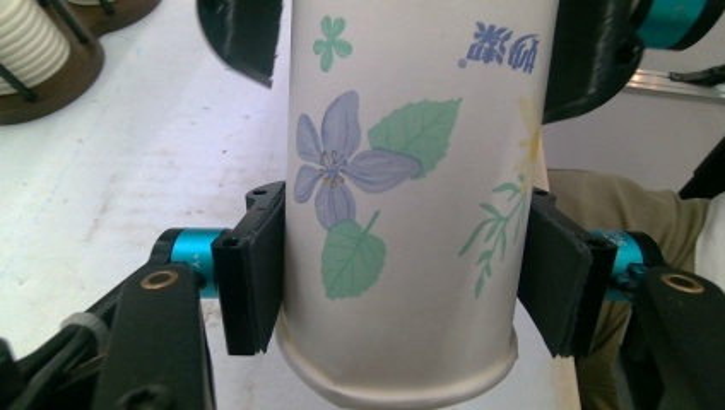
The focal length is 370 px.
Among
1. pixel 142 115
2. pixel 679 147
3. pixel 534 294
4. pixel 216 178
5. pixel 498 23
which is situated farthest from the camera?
pixel 679 147

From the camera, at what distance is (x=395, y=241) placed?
71mm

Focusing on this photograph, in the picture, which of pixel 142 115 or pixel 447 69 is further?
pixel 142 115

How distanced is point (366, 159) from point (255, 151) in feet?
0.640

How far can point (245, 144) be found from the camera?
0.251 meters

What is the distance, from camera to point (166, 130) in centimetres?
26.0

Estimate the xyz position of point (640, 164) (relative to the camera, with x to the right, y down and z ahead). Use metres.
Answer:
(0.632, -0.092, 0.838)

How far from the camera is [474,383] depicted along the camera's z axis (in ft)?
0.259

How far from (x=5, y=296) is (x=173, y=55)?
202 mm

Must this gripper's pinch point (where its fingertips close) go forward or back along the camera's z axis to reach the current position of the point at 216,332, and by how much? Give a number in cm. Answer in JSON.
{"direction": "forward", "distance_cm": 7.6}

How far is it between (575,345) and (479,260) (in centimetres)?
2.8

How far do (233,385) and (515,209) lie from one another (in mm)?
163

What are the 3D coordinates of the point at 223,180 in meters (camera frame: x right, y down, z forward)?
(-0.089, -0.016, 0.237)

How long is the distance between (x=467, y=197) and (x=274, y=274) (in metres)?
0.047

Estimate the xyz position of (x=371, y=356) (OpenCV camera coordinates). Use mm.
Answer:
(2, 31, 76)

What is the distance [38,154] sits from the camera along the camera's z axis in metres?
0.254

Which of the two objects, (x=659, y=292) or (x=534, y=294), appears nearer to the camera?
(x=659, y=292)

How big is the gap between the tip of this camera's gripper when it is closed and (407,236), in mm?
43

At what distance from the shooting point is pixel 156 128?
261mm

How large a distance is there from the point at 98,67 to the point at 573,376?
1.249 ft

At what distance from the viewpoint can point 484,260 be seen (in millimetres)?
74

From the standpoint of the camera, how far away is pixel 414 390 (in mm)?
76

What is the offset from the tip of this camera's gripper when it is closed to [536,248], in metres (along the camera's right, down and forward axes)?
(0.032, 0.003, -0.025)

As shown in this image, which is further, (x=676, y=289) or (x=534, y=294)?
(x=534, y=294)

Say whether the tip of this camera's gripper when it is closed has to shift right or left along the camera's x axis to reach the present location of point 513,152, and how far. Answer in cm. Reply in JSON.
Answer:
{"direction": "right", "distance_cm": 1.9}

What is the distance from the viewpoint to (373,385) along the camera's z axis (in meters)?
0.077

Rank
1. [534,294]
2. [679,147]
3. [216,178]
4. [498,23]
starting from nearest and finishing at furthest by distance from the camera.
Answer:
[498,23] < [534,294] < [216,178] < [679,147]
